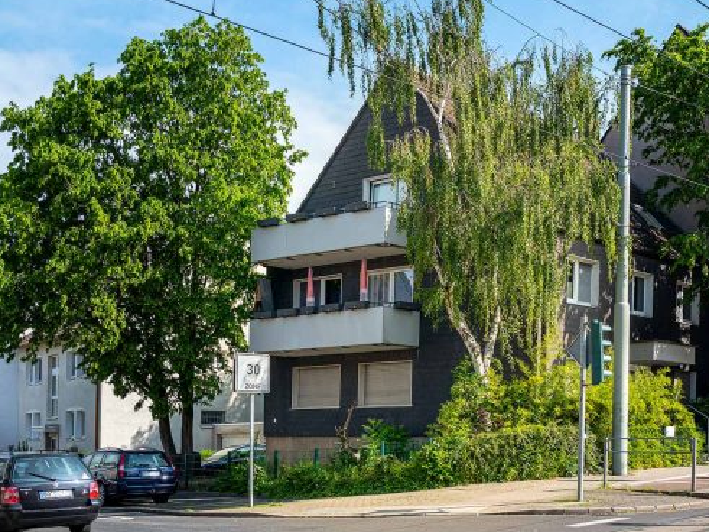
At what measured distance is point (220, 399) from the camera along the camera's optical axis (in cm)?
5630

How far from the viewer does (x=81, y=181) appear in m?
36.4

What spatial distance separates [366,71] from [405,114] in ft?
20.7

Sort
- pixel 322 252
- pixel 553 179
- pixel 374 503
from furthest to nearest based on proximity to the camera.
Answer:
pixel 322 252 → pixel 553 179 → pixel 374 503

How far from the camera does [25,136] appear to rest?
125 ft

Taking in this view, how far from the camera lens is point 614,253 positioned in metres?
29.5

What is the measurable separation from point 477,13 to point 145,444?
103 feet

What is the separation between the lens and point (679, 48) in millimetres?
36739

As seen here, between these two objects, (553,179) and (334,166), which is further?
(334,166)

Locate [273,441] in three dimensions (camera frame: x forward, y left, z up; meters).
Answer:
(39.04, 2.54, -5.51)

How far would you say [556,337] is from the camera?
32.2 meters

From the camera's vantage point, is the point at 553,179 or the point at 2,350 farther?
the point at 2,350

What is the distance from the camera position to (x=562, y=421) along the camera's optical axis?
1194 inches

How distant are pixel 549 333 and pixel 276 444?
11267 millimetres

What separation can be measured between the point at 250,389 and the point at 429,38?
1065 centimetres

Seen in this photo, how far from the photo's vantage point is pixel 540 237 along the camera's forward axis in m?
29.6

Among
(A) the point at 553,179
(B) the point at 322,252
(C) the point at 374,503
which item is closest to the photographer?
(C) the point at 374,503

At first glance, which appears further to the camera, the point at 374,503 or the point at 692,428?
the point at 692,428

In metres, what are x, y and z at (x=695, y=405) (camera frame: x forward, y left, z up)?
(37.34, -10.18, -4.16)

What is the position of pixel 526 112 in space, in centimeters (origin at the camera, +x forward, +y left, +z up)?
(3093, -426, 381)

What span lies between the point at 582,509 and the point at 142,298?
64.8 feet

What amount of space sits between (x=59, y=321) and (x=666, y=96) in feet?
61.4

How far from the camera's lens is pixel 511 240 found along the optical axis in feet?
96.0
